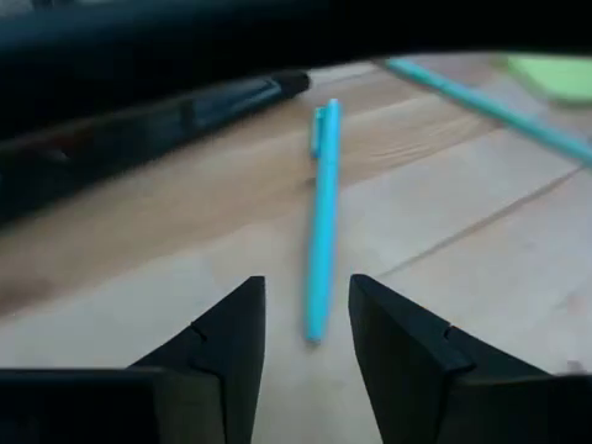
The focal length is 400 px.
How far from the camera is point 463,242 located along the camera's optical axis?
6.88 inches

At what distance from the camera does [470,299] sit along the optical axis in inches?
6.11

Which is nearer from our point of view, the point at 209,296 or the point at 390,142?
the point at 209,296

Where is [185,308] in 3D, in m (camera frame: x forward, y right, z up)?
(0.133, -0.037, -0.029)

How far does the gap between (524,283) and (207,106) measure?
0.527ft

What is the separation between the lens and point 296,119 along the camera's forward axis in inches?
8.50

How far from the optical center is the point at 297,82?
0.722 feet

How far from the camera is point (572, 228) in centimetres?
19.3

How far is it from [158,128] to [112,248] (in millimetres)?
62

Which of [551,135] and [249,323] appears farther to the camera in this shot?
[551,135]

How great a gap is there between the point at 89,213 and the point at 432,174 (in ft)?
0.520

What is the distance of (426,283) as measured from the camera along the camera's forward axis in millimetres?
157

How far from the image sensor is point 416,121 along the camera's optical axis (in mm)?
233

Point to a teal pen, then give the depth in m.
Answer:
[322,216], 0.167 m

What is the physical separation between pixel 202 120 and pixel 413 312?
143 mm

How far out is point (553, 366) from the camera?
14.2 cm

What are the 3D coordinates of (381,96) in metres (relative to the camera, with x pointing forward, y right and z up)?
(0.246, 0.052, 0.076)

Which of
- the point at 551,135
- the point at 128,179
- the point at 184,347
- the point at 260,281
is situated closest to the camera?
the point at 184,347
